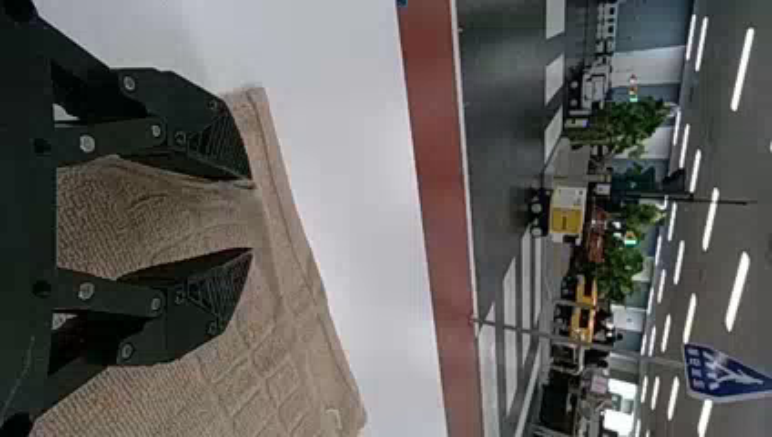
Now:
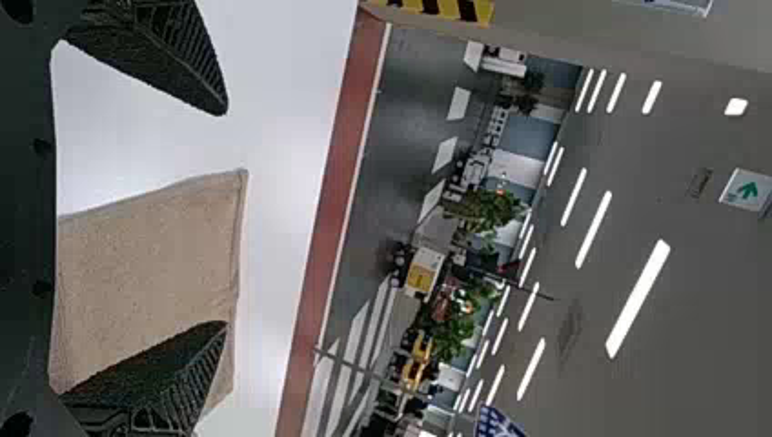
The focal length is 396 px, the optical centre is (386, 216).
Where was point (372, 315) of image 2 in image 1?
[522, 272]
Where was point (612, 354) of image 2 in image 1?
out of view
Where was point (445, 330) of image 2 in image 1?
[608, 269]
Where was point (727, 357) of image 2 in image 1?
out of view
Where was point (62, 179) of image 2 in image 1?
out of view
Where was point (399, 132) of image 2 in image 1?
[495, 69]
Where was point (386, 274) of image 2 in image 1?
[526, 225]
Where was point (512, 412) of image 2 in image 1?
[724, 346]
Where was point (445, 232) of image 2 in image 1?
[577, 164]
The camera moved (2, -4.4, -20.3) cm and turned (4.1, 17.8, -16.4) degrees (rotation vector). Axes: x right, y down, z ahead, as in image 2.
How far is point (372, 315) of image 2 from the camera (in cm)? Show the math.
Match in image 1: (522, 272)
Lens distortion: small
With the camera's turn undone = (522, 272) rotated by (-4.1, -17.8, 16.4) degrees = (372, 316)
Parallax in y = 316 - 315 = 1 px, too small to triangulate
Depth by eye ≈ 588.6 cm
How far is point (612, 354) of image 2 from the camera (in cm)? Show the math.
Match in image 1: out of view, so can't triangulate
Depth by eye ≈ 393.6 cm
